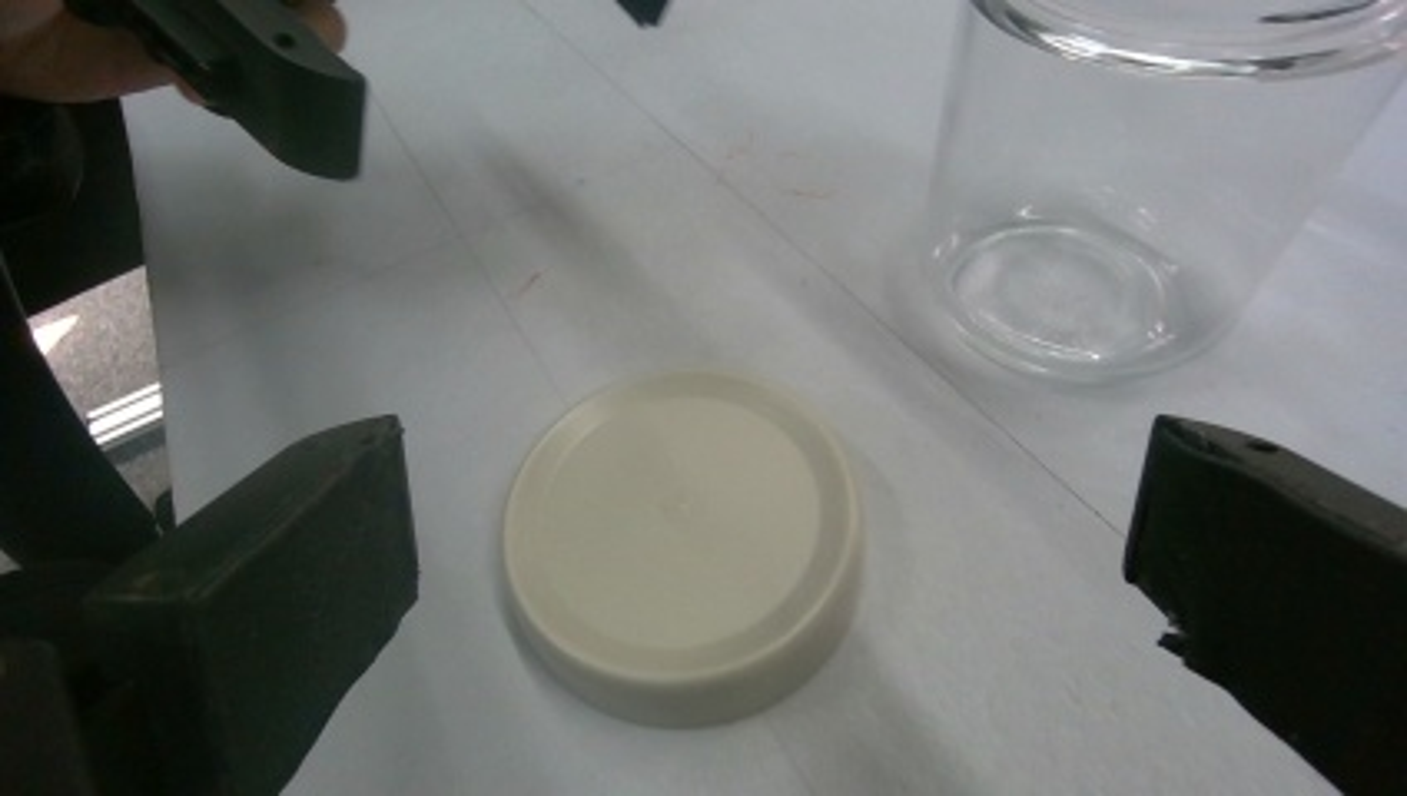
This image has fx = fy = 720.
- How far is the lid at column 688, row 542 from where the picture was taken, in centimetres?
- Around 15.7 centimetres
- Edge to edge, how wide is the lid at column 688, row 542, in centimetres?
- Around 7.6 centimetres
